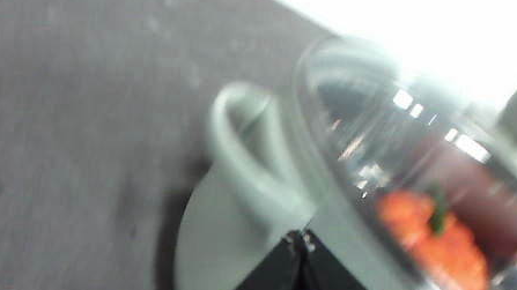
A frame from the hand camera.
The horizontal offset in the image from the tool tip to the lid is 4.1 inches right.
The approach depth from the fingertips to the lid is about 6.6 inches.
